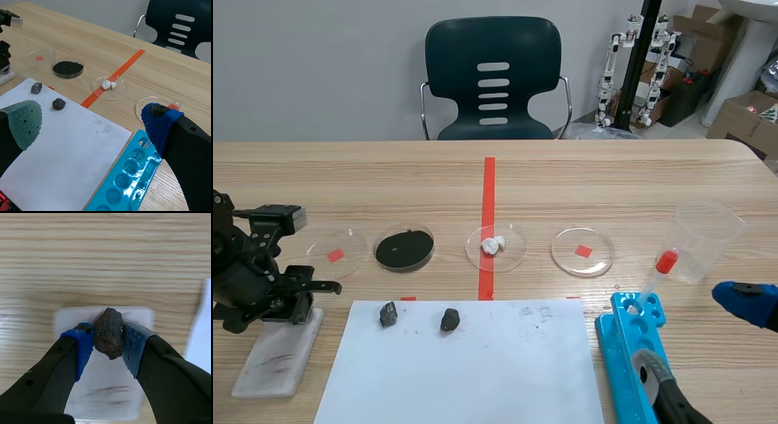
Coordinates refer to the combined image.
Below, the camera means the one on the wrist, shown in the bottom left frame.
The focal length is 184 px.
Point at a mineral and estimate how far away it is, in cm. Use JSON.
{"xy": [108, 333], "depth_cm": 12.5}
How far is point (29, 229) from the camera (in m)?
0.104
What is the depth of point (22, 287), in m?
0.120
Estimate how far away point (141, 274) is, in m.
0.112
